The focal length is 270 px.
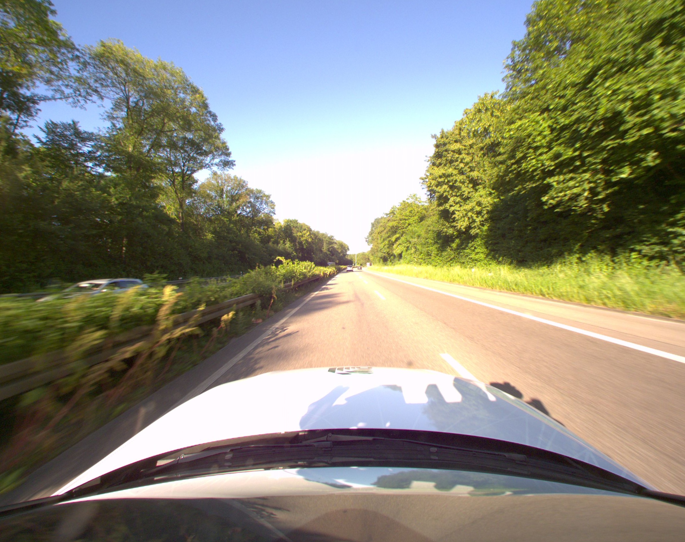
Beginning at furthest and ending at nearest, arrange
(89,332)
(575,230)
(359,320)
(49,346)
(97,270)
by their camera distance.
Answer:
(97,270), (575,230), (359,320), (89,332), (49,346)

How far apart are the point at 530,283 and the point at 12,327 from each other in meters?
15.7

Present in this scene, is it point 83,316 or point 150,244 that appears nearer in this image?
point 83,316

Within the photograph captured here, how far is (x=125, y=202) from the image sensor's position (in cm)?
2134

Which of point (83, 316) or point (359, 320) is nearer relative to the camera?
point (83, 316)

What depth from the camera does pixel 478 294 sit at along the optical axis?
43.7 ft

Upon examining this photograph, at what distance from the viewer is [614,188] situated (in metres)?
11.7

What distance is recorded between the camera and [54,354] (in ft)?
8.80

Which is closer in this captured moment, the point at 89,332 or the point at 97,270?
the point at 89,332

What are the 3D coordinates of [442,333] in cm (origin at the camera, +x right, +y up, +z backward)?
(218, -135, -588)

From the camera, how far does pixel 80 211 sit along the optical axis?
21550 mm

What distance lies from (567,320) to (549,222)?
1278cm

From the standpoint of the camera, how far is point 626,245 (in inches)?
450

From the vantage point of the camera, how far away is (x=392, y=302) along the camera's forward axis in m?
11.2

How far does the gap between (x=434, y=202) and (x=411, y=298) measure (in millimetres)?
16782

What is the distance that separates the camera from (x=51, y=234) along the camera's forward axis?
56.7 feet

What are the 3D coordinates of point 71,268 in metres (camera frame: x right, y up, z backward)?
(-18.57, 0.21, -18.82)

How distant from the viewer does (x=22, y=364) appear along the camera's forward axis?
2.50 meters

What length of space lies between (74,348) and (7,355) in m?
0.50

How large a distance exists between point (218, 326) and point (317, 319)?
9.20ft

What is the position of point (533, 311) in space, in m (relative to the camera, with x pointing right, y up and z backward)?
(6.01, -1.26, -8.45)

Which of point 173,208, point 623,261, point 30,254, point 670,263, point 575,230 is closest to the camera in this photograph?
point 670,263

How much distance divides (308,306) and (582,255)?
47.3 feet
